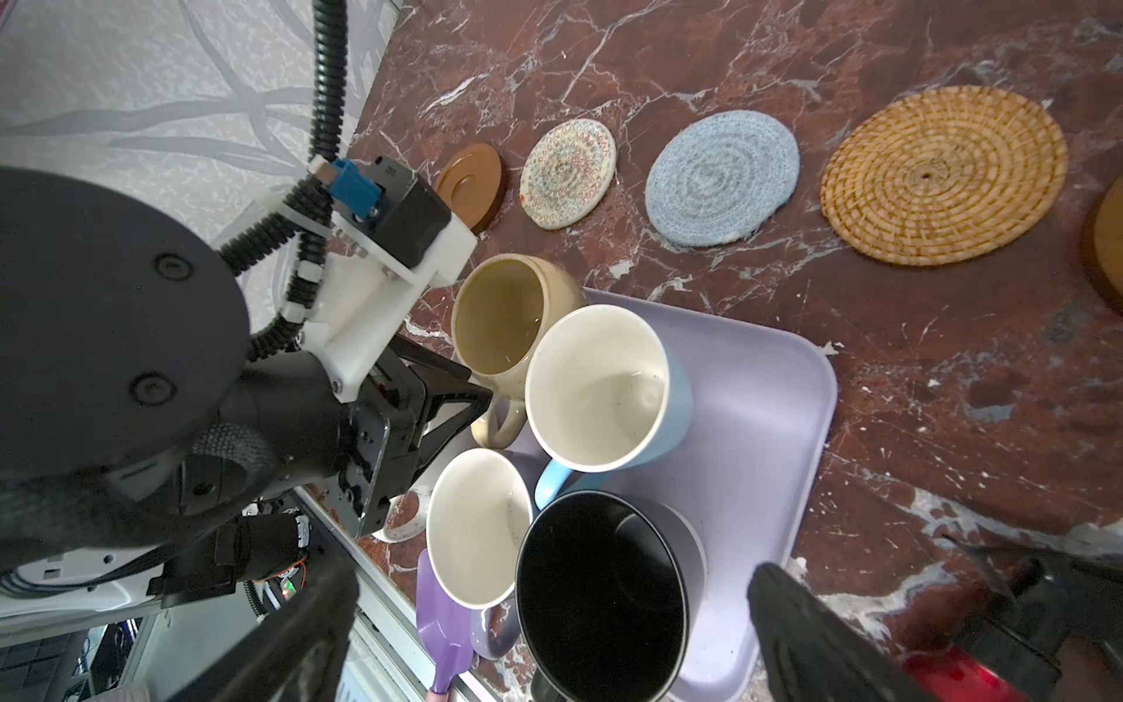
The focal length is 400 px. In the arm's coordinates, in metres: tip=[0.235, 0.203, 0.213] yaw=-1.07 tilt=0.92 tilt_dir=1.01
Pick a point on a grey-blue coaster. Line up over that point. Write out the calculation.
Grey-blue coaster: at (723, 174)
Spot straight below the gripper: (665, 533)
Offset right in the picture ~ 0.041 m
Offset up in the picture ~ 0.231 m
Picture right, in the arm's axes = (cos(yaw), sin(yaw)) = (cos(-1.07), sin(-1.07)) = (0.480, -0.877)
Picture up, in the arm's axes = (-sin(yaw), cos(yaw)) = (0.877, 0.480)
Move = offset right * picture right + offset up * picture up = 0.041 * (0.480, -0.877) + 0.231 * (0.877, 0.480) = (0.222, 0.075) m
New position = tip + move = (0.235, 0.203) + (0.222, 0.075) = (0.457, 0.278) m
Distance to move = sqrt(0.222**2 + 0.075**2) = 0.234 m
Already lined up (within 0.02 m)? 0.234 >= 0.02, so no
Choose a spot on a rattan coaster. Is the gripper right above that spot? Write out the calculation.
Rattan coaster: at (945, 176)
Spot straight below the gripper: (665, 533)
Offset right in the picture ~ 0.154 m
Offset up in the picture ~ 0.180 m
Picture right, in the arm's axes = (cos(yaw), sin(yaw)) = (cos(-1.07), sin(-1.07)) = (0.480, -0.877)
Picture up, in the arm's axes = (-sin(yaw), cos(yaw)) = (0.877, 0.480)
Move = offset right * picture right + offset up * picture up = 0.154 * (0.480, -0.877) + 0.180 * (0.877, 0.480) = (0.232, -0.049) m
New position = tip + move = (0.235, 0.203) + (0.232, -0.049) = (0.467, 0.154) m
Distance to move = sqrt(0.232**2 + (-0.049)**2) = 0.237 m
Lined up (within 0.02 m)? 0.237 >= 0.02, so no
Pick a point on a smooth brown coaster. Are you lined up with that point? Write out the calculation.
Smooth brown coaster: at (474, 179)
Spot straight below the gripper: (665, 533)
Offset right in the picture ~ -0.210 m
Offset up in the picture ~ 0.331 m
Picture right, in the arm's axes = (cos(yaw), sin(yaw)) = (cos(-1.07), sin(-1.07)) = (0.480, -0.877)
Picture up, in the arm's axes = (-sin(yaw), cos(yaw)) = (0.877, 0.480)
Move = offset right * picture right + offset up * picture up = -0.210 * (0.480, -0.877) + 0.331 * (0.877, 0.480) = (0.189, 0.343) m
New position = tip + move = (0.235, 0.203) + (0.189, 0.343) = (0.424, 0.546) m
Distance to move = sqrt(0.189**2 + 0.343**2) = 0.392 m
Lined up (within 0.02 m)? 0.392 >= 0.02, so no
